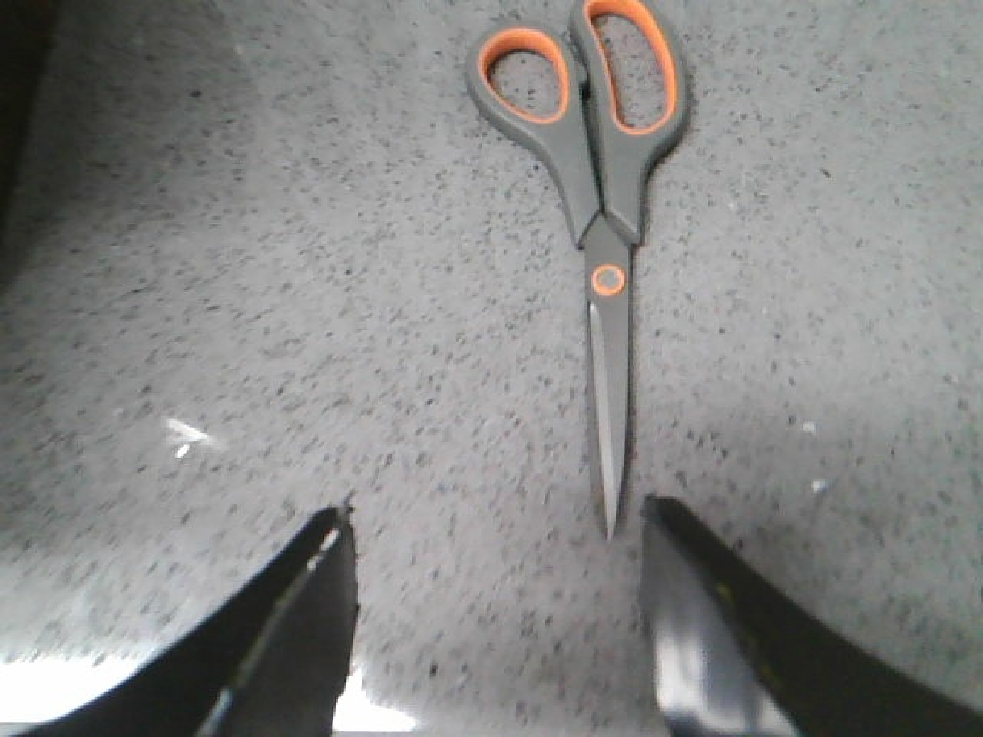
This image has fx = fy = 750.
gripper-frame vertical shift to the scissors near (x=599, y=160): 0.041 meters up.
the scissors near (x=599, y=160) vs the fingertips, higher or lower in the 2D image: Higher.
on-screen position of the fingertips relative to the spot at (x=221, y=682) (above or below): Above.
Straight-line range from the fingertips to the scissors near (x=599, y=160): 0.182 meters.
